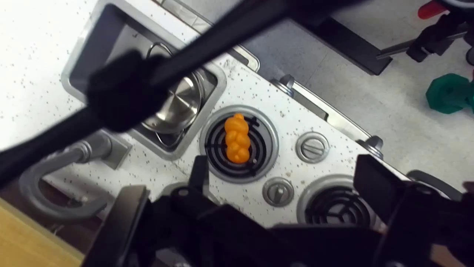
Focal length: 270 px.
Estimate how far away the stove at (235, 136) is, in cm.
45.8
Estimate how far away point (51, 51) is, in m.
0.472
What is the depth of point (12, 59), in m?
0.482
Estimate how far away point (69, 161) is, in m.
0.407
